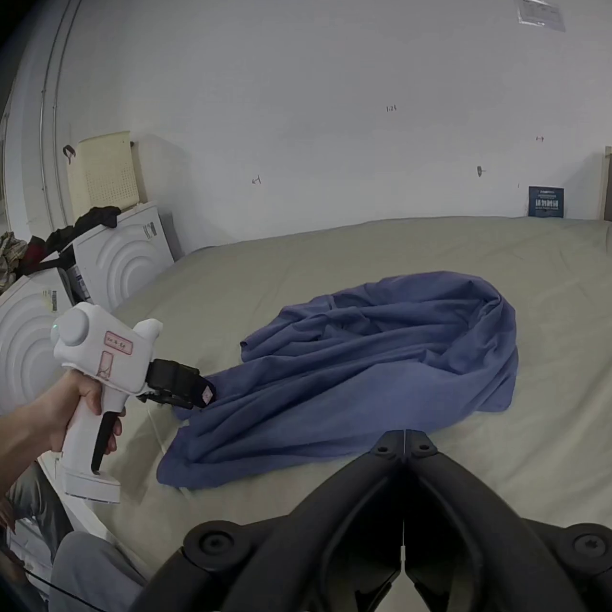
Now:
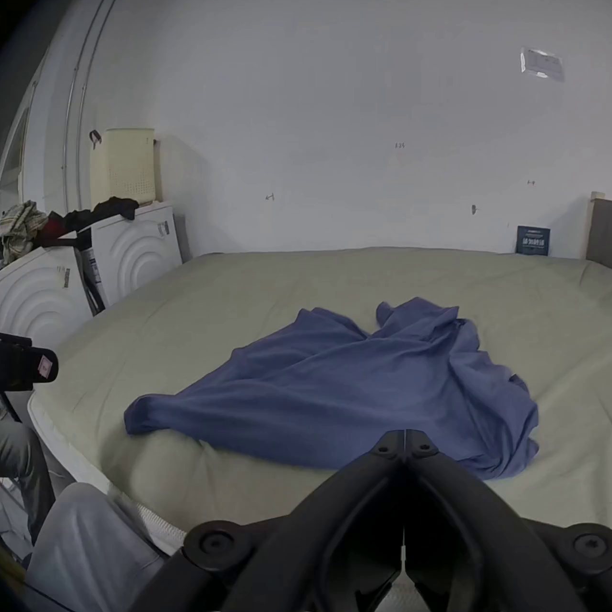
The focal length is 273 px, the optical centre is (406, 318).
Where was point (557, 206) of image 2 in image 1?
[569, 164]
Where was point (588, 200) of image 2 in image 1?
[602, 156]
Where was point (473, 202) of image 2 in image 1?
[477, 164]
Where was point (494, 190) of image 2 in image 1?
[500, 150]
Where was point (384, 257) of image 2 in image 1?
[386, 230]
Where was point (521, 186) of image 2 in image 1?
[529, 143]
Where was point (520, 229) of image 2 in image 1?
[531, 190]
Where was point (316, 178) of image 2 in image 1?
[304, 154]
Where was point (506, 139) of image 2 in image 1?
[509, 94]
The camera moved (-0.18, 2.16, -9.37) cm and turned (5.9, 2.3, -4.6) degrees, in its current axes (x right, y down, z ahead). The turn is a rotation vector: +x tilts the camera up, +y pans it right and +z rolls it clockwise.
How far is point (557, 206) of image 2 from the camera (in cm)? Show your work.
Match in image 1: (569, 164)
Lens distortion: too large to triangulate
Estimated depth ≈ 111.6 cm
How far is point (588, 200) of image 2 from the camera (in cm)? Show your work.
Match in image 1: (602, 156)
Lens distortion: too large to triangulate
Estimated depth ≈ 108.3 cm
